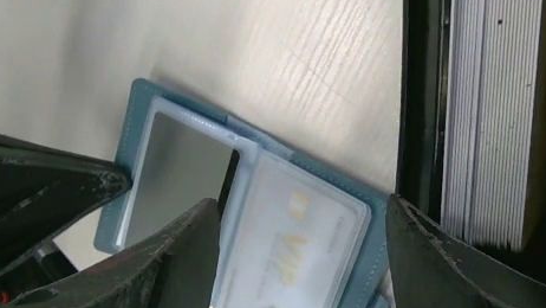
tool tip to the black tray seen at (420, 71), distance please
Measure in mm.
56 millimeters
